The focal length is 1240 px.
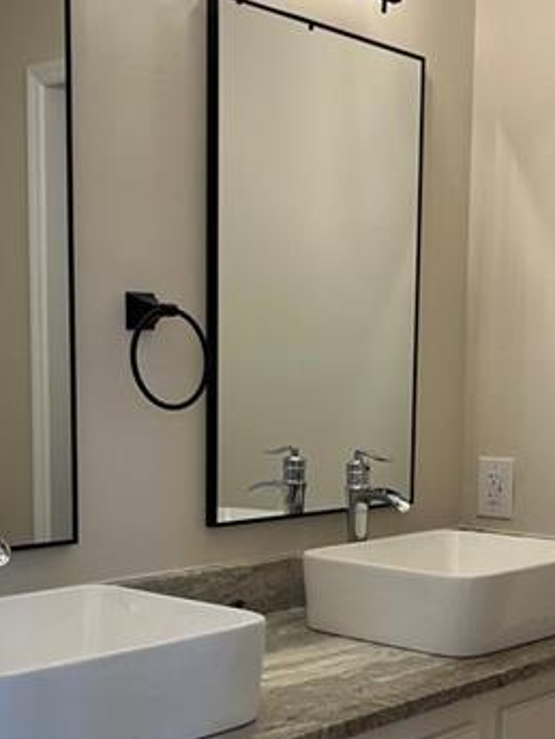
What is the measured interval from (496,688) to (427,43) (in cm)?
139

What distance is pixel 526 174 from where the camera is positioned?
8.77 ft

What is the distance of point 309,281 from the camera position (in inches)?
92.9

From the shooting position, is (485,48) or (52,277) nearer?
(52,277)

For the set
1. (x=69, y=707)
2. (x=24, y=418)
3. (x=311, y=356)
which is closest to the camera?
(x=69, y=707)

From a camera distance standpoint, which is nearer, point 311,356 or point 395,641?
point 395,641

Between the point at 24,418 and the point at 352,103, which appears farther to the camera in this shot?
the point at 352,103

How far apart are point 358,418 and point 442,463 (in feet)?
1.07

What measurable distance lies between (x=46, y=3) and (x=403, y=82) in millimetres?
899

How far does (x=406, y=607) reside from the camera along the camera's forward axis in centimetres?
195

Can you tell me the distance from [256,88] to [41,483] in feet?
2.69

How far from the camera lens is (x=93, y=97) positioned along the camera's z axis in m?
1.96

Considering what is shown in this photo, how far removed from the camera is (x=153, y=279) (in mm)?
2059

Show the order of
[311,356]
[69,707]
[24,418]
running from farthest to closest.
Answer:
[311,356] → [24,418] → [69,707]

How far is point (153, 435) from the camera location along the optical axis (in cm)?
205

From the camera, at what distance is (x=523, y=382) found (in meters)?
2.67

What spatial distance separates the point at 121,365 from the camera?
6.56 ft

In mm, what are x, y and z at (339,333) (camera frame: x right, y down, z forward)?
(120, -68, 2432)

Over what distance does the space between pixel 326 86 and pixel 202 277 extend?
1.59 ft

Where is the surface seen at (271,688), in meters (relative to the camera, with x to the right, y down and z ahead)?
(-0.01, 0.45, 1.71)

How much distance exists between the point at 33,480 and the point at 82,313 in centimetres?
28

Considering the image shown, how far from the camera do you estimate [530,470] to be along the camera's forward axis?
104 inches

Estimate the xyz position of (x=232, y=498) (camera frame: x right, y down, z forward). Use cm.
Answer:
(-8, 23, 218)
